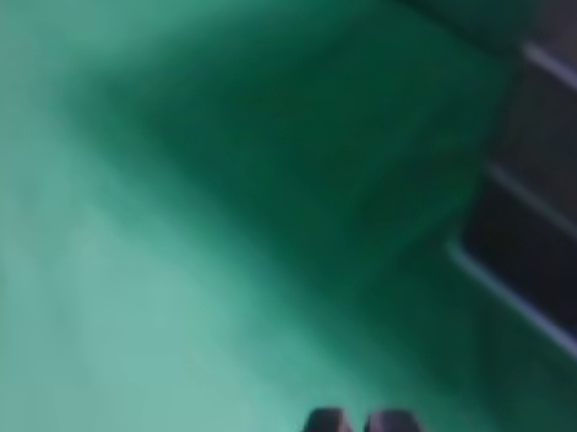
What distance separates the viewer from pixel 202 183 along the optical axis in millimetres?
660

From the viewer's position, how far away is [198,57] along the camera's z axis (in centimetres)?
75.9

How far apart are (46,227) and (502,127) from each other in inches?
12.19

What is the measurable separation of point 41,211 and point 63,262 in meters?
0.049

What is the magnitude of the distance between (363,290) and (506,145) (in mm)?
142

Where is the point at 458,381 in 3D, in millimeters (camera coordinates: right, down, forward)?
(107, 104, 559)

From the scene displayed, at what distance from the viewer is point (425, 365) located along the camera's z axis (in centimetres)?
56.6

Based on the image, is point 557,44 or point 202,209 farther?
point 202,209

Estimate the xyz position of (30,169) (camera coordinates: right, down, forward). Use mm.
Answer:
(-182, -33, 657)

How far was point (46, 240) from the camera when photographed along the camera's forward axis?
0.612 m

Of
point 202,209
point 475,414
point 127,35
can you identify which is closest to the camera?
point 475,414

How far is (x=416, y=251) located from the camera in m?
0.630

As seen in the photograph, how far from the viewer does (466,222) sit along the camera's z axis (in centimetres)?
60.8

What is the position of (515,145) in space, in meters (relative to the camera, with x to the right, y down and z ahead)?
(0.135, -0.042, 0.527)

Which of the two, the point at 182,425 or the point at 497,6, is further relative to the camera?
the point at 497,6

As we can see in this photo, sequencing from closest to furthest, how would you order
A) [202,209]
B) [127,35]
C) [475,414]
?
[475,414]
[202,209]
[127,35]

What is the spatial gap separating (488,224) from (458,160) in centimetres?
12.5

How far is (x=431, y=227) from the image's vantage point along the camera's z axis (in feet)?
2.120

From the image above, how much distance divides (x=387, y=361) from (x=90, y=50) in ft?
1.212

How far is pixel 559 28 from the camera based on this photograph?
46.5 cm

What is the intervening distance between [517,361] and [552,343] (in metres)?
0.030

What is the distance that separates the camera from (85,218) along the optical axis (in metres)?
0.629
